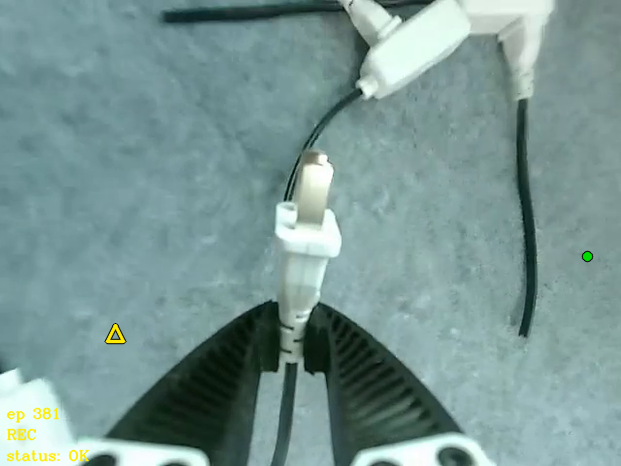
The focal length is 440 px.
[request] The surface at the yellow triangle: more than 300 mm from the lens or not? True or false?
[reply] false
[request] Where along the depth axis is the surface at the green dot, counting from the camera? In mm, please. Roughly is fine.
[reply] 258
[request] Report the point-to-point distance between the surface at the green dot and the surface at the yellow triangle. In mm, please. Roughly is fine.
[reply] 259
